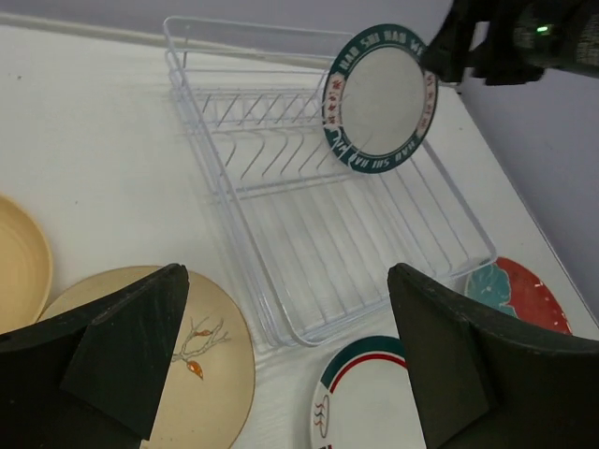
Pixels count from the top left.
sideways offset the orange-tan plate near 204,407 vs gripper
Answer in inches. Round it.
3 left

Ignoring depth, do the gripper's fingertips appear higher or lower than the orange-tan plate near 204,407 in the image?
higher

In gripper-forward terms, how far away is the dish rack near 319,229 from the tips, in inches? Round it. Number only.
9

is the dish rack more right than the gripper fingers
yes

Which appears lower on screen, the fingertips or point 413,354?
point 413,354

